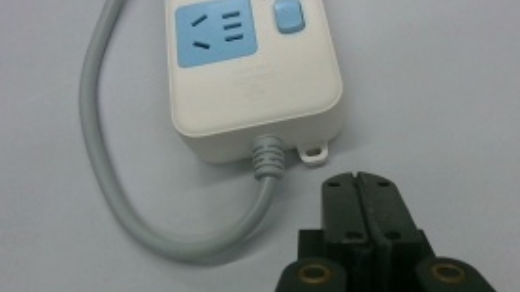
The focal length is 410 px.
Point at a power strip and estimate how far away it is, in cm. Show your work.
Pixel: (253, 66)
Edges: (168, 62), (334, 53)
Apparent size = √((334 - 168)² + (62 - 53)²) = 166 px
Physical size ≈ 7.0 cm
Distance = focal length × physical size / apparent size = 410 × 7.0 / 166 = 17.3 cm
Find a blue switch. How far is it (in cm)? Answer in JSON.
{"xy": [291, 21], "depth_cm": 17.3}
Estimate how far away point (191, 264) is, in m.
0.171
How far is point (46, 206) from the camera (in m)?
0.185
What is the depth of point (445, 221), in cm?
17.1
